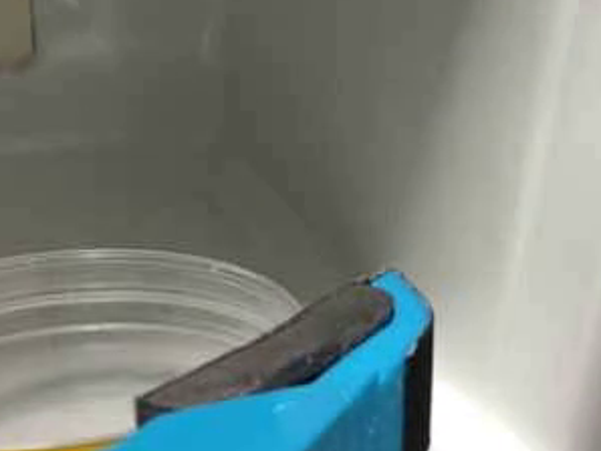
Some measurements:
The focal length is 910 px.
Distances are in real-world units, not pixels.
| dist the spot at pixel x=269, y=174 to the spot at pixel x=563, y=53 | 0.21 meters |
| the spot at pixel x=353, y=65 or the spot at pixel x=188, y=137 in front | The spot at pixel x=353, y=65 |
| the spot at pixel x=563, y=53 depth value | 0.22 meters |
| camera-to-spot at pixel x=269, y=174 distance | 0.41 meters |
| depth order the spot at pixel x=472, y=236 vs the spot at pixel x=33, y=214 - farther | The spot at pixel x=33, y=214 |
